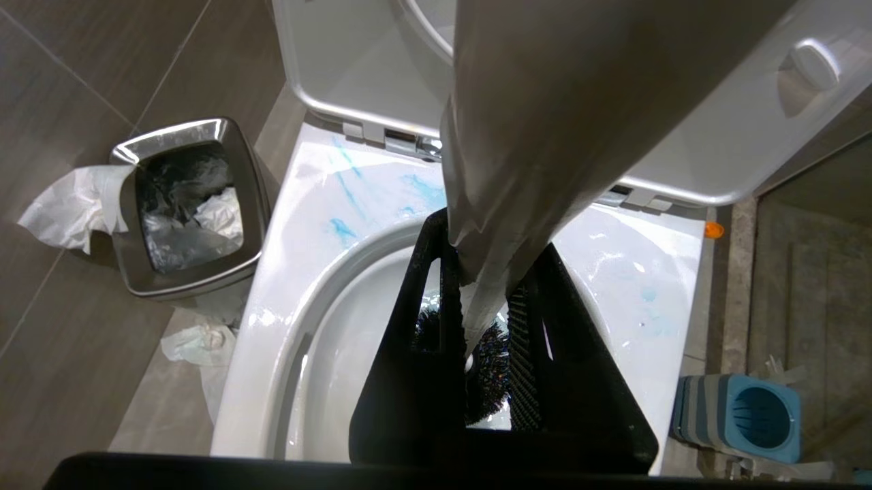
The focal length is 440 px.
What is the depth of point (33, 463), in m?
0.587
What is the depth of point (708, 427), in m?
0.626
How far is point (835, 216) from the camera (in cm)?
82.6
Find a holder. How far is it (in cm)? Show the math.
Location: (739, 414)
Edge pixels: (733, 454), (744, 375)
Apparent size = sqrt((744 - 733)**2 + (454 - 375)**2) = 80 px
True size ~ 10.9 cm
Distance = focal length * true size / apparent size = 440 * 10.9 / 80 = 60.0 cm
